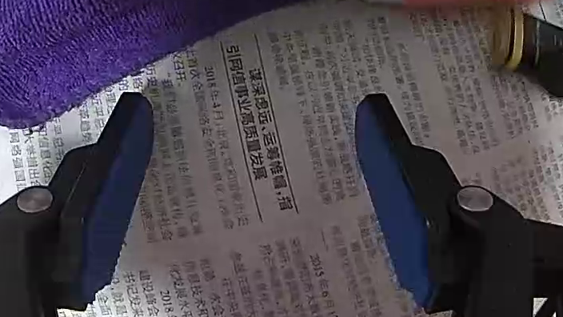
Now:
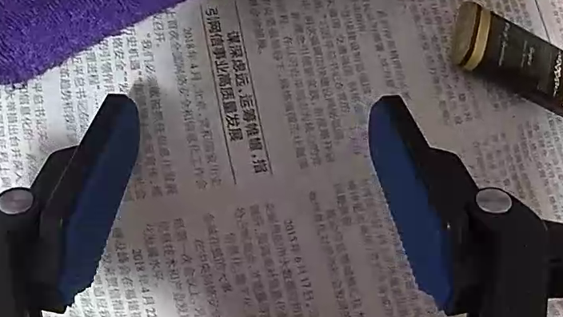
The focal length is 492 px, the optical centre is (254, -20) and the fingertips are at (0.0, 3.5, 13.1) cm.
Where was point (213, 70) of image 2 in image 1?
[236, 109]
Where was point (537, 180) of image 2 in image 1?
[551, 203]
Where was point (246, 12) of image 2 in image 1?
[267, 48]
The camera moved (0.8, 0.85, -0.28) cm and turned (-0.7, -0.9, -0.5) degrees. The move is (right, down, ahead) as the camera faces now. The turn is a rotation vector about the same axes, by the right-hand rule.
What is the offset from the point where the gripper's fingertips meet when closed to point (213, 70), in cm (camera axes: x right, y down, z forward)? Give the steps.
Same point in image 1: (236, 109)
Lens distortion: small
With the camera's turn undone = (236, 109) rotated by (0.7, 0.9, 0.5) degrees = (243, 102)
Shift in y = 102 - 70 = 32 px
Pixels from centre = 102 - (-20) = 122 px
Depth = (focal length · move down - pixels from centre · move ahead) / shift = (492 · 0.85 - 122 · (-0.28)) / 32 = (418.2 - (-34.16)) / 32 = 452.36 / 32 = 14.1 cm
Right of the camera = (x - centre x) · depth / focal length = (213 - 254) · 14.1 / 492 = -1.2 cm
Down from the camera = (y - centre y) · depth / focal length = (70 - (-20)) · 14.1 / 492 = 2.6 cm
Offset = (right, down, depth) - fingertips = (-1.2, 2.6, 14.1) - (0.0, 3.5, 13.1) = (-1.2, -0.9, 1.0) cm
Between the fingers? maybe
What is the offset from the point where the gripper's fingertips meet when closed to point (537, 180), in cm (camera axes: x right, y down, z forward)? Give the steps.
Same point in image 1: (551, 203)
Lens distortion: too large to triangulate
Depth by eye ≈ 13.4 cm
Right of the camera ≈ 9.4 cm
Down from the camera ≈ 6.7 cm
Offset = (right, down, depth) - fingertips = (9.4, 6.7, 13.4) - (0.0, 3.5, 13.1) = (9.4, 3.2, 0.3) cm
Between the fingers? no
